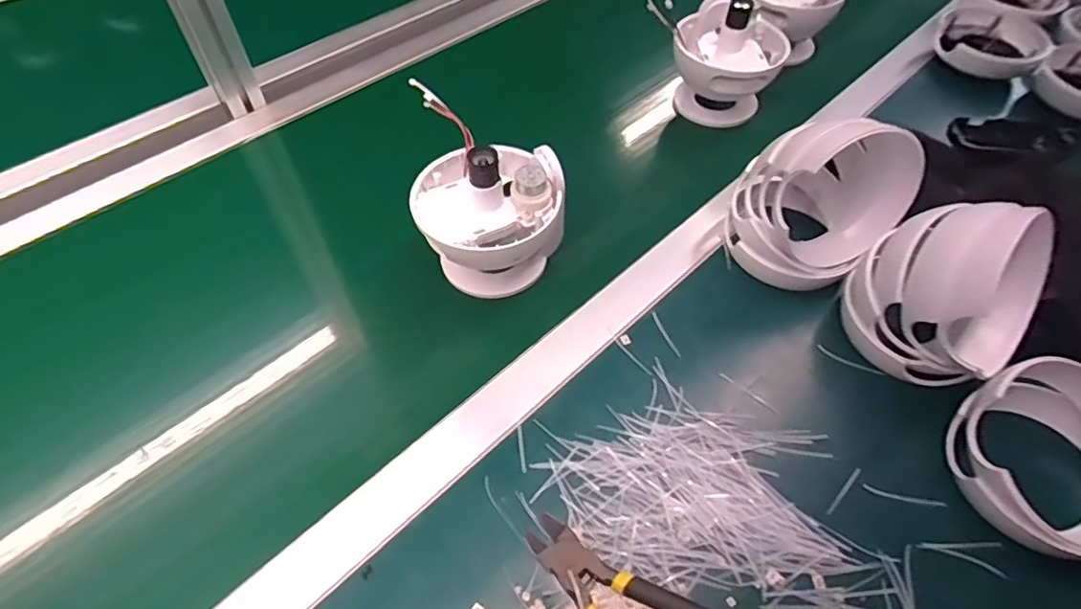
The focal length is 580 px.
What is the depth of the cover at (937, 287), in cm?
42.2
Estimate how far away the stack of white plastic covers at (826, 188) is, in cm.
47.4
